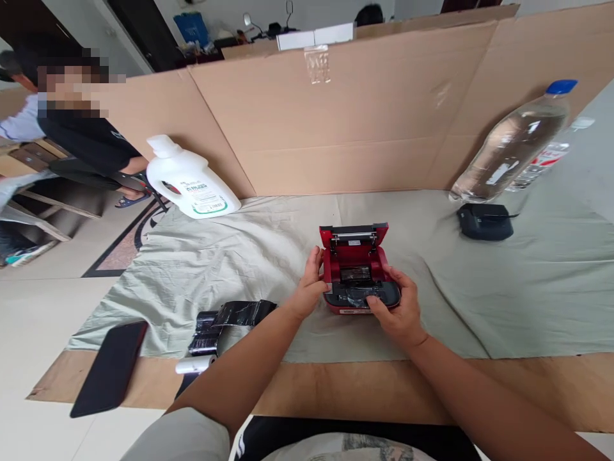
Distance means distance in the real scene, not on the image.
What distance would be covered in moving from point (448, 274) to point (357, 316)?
22.8 cm

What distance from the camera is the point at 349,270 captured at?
399mm

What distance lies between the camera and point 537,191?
0.56 m

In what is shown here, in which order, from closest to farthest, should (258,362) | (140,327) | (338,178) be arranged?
(258,362)
(140,327)
(338,178)

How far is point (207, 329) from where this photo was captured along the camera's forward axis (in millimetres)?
386

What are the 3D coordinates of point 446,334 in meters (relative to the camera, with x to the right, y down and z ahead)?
(0.246, 0.239, 0.340)

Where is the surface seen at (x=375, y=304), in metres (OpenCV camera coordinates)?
(0.101, 0.144, 0.290)

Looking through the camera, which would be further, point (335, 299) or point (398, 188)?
point (398, 188)

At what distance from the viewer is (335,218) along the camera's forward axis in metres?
0.58

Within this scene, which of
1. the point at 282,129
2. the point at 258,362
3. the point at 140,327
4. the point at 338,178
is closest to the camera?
the point at 258,362

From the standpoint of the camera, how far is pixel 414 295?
0.30 meters

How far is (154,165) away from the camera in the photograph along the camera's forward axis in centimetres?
50.9

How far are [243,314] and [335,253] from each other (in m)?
0.23

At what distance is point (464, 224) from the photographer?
1.617 feet

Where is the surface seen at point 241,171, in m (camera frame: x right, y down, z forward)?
(-0.204, -0.243, 0.635)

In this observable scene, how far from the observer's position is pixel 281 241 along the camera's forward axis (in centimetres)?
54.5

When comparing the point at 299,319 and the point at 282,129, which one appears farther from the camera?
the point at 282,129

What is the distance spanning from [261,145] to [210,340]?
611 mm

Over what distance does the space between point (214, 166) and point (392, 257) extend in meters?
0.59

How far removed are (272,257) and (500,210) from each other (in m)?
0.57

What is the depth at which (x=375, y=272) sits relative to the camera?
38.3 cm

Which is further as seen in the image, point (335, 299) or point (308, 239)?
point (308, 239)

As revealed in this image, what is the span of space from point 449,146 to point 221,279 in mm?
718
